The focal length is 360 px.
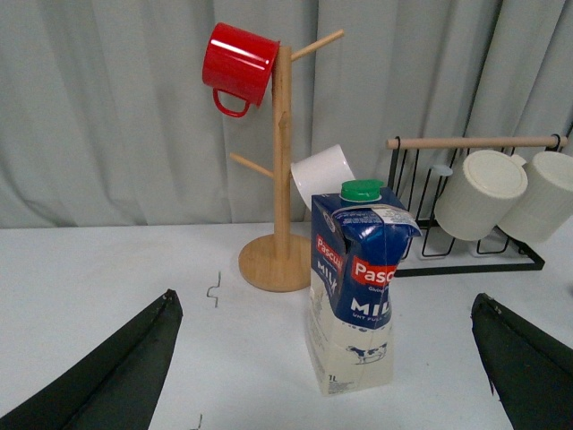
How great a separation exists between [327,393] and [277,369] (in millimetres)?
57

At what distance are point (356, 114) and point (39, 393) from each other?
48.5 centimetres

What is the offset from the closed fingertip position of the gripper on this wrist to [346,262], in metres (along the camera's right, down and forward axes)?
(0.035, 0.009, 0.156)

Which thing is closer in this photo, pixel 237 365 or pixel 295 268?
pixel 237 365

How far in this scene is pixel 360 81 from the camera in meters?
0.47

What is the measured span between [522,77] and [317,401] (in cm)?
49.7

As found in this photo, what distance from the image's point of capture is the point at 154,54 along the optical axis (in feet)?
1.45

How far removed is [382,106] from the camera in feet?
1.61

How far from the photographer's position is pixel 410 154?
522mm

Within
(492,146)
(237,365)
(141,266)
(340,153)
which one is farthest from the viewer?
(141,266)

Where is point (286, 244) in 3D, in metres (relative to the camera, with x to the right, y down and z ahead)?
(-0.001, 0.032, 0.493)

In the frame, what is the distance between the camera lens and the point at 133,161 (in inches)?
20.48

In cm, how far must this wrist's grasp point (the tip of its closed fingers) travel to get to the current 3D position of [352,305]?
17.5

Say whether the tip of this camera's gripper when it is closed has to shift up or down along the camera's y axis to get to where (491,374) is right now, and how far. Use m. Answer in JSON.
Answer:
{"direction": "down", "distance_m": 0.018}

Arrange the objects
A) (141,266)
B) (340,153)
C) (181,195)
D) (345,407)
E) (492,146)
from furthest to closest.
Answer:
(181,195)
(141,266)
(492,146)
(340,153)
(345,407)

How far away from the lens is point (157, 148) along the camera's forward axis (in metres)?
0.51

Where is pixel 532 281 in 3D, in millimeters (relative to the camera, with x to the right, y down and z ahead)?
(341, 85, 492)

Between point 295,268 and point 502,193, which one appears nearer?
point 502,193

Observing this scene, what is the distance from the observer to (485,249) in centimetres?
53.0

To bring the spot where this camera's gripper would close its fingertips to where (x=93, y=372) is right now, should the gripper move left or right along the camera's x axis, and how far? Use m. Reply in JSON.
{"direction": "left", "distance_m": 0.046}

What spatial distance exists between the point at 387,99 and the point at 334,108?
3.06 inches

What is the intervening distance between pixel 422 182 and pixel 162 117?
1.295 feet

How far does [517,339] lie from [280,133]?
0.35m

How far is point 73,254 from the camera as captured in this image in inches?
21.38

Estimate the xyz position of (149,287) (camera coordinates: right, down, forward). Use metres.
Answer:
(-0.185, 0.090, 0.481)

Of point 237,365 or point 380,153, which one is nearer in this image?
point 237,365

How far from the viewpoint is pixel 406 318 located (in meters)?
0.43
